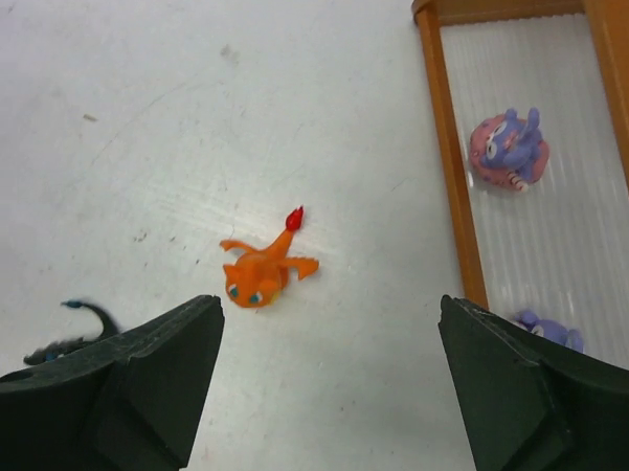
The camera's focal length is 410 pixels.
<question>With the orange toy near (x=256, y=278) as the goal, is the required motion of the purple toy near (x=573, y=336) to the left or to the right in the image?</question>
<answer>Left.</answer>
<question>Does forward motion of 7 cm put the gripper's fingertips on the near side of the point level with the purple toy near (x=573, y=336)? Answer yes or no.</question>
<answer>No.</answer>
